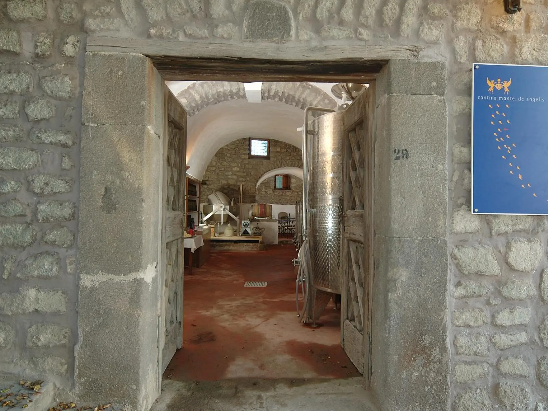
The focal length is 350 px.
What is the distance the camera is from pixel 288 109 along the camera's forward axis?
7.25 meters

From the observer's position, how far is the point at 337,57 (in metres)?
2.04

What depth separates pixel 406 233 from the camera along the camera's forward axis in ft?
6.60

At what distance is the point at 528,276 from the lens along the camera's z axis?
203cm

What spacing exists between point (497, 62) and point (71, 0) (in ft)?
8.13

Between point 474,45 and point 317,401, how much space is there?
234 centimetres

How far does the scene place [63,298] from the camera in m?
2.02

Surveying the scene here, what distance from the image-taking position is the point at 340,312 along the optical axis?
3387mm

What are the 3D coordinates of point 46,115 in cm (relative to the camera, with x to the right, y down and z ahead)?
(-130, -51, 204)

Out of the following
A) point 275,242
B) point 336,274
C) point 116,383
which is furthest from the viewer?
point 275,242

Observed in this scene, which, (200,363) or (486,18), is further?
(200,363)

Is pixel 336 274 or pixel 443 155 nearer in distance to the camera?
pixel 443 155

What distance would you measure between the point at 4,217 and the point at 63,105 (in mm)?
720

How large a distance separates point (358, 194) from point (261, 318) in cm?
208

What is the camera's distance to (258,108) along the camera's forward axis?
786 cm

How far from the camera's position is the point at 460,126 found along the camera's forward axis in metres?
2.06

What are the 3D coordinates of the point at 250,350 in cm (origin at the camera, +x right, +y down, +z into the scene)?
(-20, 128, 312)

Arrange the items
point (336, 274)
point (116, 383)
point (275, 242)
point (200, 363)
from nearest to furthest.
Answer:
point (116, 383) → point (200, 363) → point (336, 274) → point (275, 242)

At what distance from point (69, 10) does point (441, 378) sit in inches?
116

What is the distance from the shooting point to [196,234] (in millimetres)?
7121

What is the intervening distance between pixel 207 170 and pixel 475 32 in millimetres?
11676

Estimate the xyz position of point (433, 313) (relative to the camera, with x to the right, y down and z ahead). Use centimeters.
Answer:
(91, 61, 200)

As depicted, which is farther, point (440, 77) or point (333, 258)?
point (333, 258)
